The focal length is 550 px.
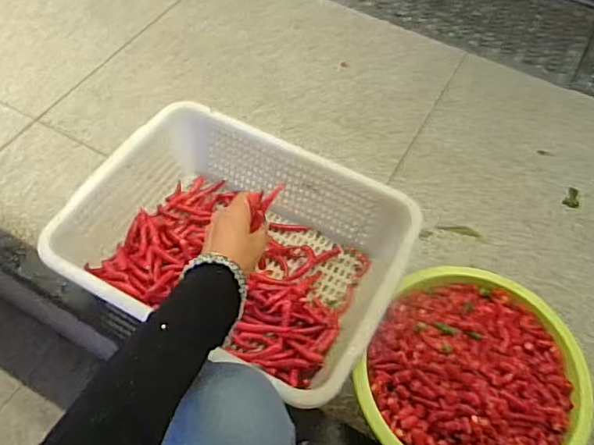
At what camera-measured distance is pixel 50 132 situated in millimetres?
931

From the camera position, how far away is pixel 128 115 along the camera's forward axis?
0.957 m

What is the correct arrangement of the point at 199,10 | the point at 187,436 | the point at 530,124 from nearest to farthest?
the point at 187,436 < the point at 530,124 < the point at 199,10

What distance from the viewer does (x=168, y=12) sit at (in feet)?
3.659

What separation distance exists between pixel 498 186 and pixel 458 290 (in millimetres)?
276

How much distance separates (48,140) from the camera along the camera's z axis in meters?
0.921

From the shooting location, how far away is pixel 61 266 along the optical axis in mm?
674

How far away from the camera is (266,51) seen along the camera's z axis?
3.486 feet

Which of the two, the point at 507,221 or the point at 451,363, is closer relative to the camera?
the point at 451,363

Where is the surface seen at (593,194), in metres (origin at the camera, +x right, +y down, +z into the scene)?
(0.486, -0.047, 0.896)

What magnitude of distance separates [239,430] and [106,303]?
0.900ft

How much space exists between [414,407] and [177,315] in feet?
1.047

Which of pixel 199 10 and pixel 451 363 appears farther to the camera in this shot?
pixel 199 10

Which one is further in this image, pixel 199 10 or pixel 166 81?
pixel 199 10

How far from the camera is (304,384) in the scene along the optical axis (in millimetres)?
703

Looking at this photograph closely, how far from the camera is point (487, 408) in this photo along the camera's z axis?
0.593 m

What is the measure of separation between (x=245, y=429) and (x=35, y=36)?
920 millimetres

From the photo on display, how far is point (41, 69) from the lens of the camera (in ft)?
3.334

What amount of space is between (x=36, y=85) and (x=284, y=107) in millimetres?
450

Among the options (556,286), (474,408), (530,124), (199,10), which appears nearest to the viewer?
(474,408)

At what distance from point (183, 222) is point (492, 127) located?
563mm

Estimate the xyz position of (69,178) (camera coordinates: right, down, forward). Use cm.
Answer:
(-36.6, -7.1, 88.1)

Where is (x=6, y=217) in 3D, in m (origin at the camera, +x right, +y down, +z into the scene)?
(-0.444, -0.008, 0.835)
